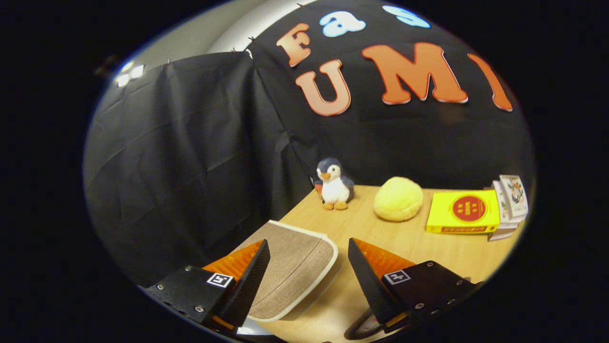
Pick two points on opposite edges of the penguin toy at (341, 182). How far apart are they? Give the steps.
Actual size: about 12.9 cm
Edge pixels: (321, 186), (352, 180)
Size in the image = sqrt((352 - 321)^2 + (186 - 180)^2) = 32 px
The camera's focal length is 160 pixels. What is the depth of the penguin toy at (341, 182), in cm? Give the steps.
Depth = focal length * actual size / size in the image = 160 * 12.9 / 32 = 64.5 cm
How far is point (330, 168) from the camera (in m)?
0.60
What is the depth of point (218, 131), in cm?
77.7
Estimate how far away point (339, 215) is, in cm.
58.9
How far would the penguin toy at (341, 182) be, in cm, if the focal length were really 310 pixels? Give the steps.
Depth = focal length * actual size / size in the image = 310 * 12.9 / 32 = 125.0 cm
